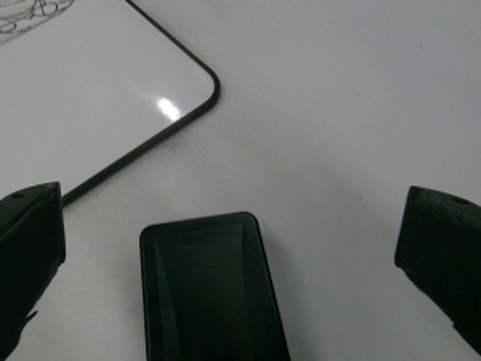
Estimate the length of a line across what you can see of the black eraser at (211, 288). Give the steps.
Real span ≈ 4.9 cm
Opposite edges: (144, 293), (273, 285)
Apparent span = sqrt((273 - 144)^2 + (293 - 285)^2) = 129 px
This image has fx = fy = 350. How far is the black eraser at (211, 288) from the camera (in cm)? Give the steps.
Distance from the camera = focal length * real span / apparent span = 350 * 4.9 / 129 = 13.3 cm
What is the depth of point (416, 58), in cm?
21.7
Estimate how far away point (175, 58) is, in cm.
21.8
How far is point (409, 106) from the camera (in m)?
0.200
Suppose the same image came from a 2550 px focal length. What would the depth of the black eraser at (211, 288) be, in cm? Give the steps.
Distance from the camera = focal length * real span / apparent span = 2550 * 4.9 / 129 = 96.9 cm
